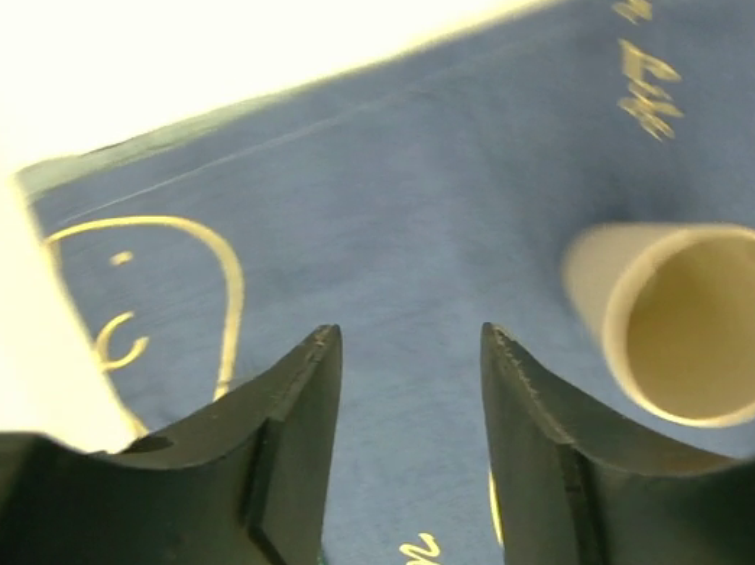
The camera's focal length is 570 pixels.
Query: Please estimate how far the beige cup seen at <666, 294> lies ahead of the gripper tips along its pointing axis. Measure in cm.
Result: 12.2 centimeters
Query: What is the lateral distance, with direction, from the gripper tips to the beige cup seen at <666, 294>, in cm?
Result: Right by 15.3 centimeters
